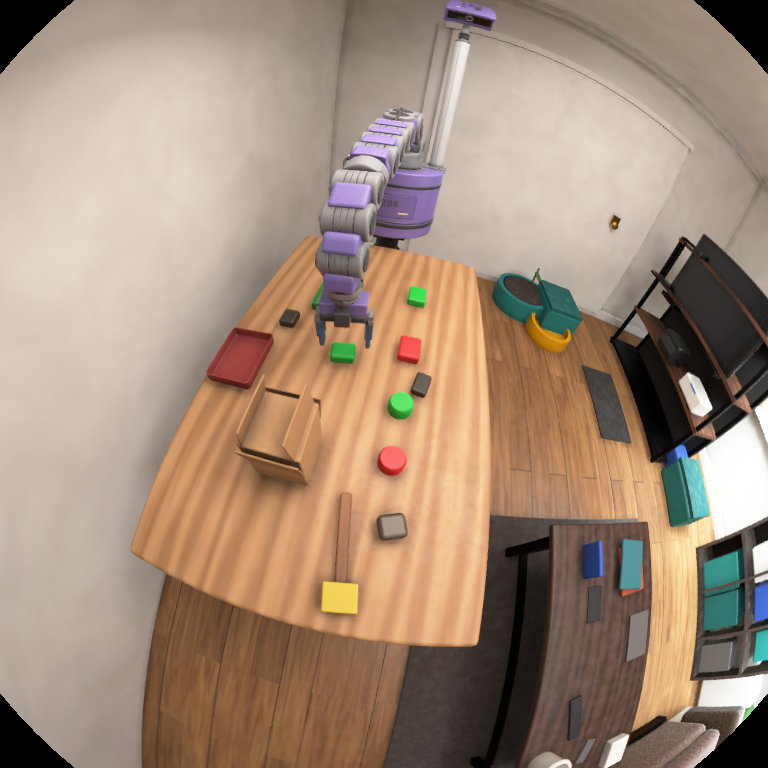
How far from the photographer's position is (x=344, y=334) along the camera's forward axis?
767 millimetres

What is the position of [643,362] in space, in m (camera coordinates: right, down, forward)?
(2.741, -0.227, 2.293)

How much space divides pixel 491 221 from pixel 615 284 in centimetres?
150.4

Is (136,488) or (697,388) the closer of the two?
(136,488)

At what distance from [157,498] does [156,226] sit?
832 millimetres

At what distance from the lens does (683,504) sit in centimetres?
125.1

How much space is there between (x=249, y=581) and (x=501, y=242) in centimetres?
281.8

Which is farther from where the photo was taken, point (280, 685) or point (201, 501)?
point (280, 685)

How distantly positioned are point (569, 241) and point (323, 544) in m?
2.902

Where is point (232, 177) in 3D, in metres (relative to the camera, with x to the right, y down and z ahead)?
(-0.665, -0.906, 0.964)

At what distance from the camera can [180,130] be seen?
55.9cm

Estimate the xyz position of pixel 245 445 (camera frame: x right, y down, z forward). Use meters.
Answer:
(-0.216, 0.096, 0.423)

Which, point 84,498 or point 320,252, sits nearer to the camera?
point 320,252

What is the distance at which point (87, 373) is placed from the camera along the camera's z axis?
546mm

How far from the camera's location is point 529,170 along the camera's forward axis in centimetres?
173.3

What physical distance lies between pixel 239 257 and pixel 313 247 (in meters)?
0.533

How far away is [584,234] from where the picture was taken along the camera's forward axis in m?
2.014

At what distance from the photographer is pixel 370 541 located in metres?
0.480

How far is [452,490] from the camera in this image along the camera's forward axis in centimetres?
55.5

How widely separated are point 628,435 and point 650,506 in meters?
0.596

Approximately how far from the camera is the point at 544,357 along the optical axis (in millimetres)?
2127

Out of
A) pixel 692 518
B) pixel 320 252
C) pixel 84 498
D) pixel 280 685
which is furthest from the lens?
pixel 692 518

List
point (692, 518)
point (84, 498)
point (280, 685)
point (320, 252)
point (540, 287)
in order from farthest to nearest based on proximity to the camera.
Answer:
point (540, 287) → point (692, 518) → point (280, 685) → point (84, 498) → point (320, 252)
